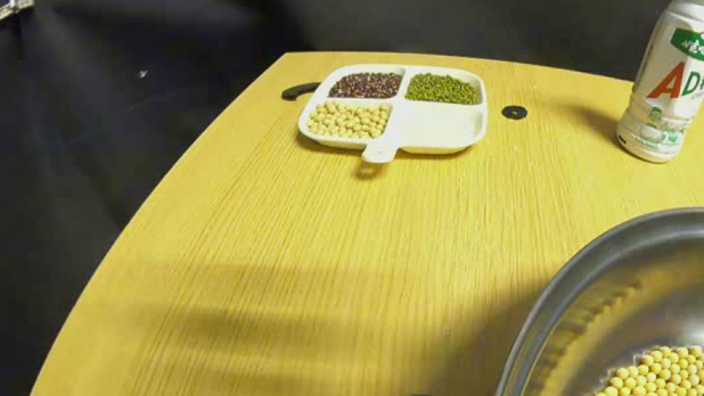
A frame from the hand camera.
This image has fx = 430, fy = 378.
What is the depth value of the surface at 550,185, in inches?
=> 11.5in
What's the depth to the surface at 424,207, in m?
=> 0.278m
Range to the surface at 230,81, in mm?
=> 626mm
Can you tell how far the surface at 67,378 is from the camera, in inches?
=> 7.2in
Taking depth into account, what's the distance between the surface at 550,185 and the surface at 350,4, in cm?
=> 39.8cm
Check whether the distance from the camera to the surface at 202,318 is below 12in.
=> Yes
